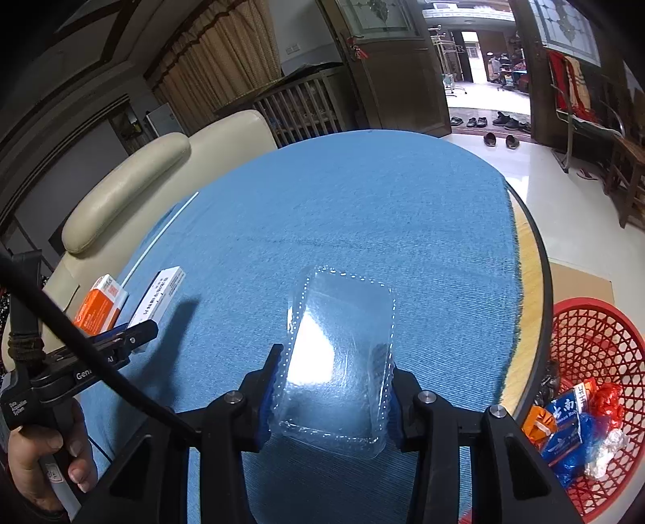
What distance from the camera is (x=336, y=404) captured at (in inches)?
3.63

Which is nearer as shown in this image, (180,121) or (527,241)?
(527,241)

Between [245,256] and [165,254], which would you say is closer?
[245,256]

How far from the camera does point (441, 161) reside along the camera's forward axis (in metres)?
0.323

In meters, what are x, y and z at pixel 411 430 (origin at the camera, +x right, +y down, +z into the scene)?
(0.027, 0.047, 0.066)

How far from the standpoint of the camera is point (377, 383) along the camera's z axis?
9.7cm

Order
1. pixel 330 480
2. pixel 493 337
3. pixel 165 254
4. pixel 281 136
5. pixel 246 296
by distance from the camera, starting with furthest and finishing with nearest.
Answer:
pixel 281 136 → pixel 165 254 → pixel 246 296 → pixel 493 337 → pixel 330 480

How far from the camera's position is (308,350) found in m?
0.105

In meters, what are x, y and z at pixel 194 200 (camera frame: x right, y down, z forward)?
(-0.395, -0.247, 0.639)

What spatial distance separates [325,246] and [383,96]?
71.01 inches

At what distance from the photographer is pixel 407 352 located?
161mm

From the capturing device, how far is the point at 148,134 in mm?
2988

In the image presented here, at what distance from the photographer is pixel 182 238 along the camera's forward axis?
46.4 centimetres

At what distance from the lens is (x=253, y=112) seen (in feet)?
2.713

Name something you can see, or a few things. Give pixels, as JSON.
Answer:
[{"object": "black cable", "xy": [81, 347]}, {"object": "red mesh basket", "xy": [597, 347]}, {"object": "clear plastic blister tray", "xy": [339, 363]}]

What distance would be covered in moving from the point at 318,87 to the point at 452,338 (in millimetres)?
2088

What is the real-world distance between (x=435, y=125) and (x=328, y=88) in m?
1.008

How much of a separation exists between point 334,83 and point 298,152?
153.7 centimetres
